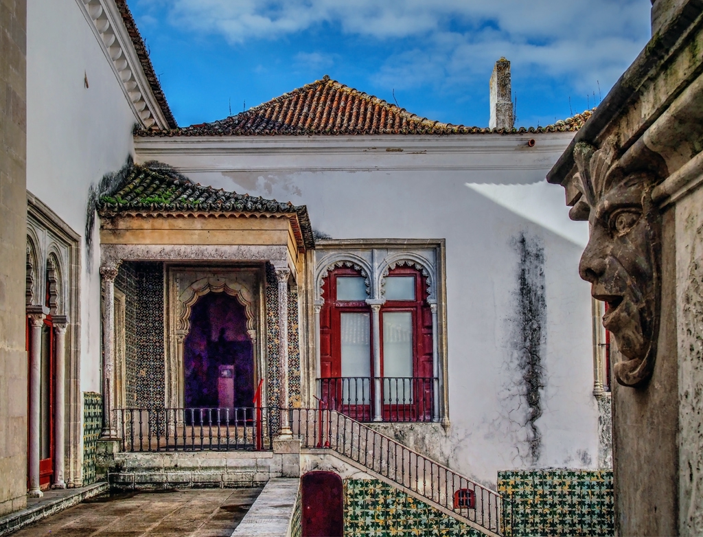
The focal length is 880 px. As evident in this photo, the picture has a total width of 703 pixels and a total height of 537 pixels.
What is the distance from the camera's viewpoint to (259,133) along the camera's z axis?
14734 millimetres

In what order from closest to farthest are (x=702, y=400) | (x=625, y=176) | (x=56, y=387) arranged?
(x=702, y=400) → (x=625, y=176) → (x=56, y=387)

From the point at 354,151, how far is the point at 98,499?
23.6 feet

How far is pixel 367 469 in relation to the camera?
1266 centimetres

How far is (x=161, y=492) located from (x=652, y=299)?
8.92 metres

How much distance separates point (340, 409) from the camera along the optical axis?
1470 cm

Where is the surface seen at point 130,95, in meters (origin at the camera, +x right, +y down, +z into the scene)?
(-3.56, -2.79, 14.08)

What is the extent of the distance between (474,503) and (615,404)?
10614 millimetres

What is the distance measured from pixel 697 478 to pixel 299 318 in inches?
464

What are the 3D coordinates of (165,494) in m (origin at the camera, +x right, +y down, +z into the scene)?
(-2.32, 2.82, 10.94)

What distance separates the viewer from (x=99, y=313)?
12062mm

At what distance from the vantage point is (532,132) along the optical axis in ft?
48.6

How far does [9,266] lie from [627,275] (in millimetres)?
5711

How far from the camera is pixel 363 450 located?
44.2 feet

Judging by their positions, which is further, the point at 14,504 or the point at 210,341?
the point at 210,341

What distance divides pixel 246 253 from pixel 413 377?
407cm

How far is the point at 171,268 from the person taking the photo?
1448cm

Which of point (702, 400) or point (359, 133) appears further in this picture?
point (359, 133)

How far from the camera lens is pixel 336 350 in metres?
15.0

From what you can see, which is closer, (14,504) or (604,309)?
(14,504)

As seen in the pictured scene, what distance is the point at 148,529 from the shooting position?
7910 millimetres

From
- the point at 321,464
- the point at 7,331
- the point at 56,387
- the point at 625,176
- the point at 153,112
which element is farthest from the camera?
the point at 153,112

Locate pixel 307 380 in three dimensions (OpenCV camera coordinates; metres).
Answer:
(-0.72, 1.86, 14.52)
